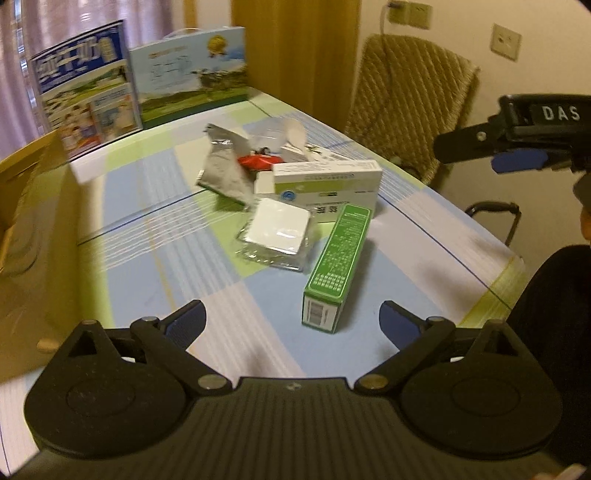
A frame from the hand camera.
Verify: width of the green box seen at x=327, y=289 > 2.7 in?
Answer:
no
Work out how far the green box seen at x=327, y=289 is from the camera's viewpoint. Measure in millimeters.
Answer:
Somewhere near 196 mm.
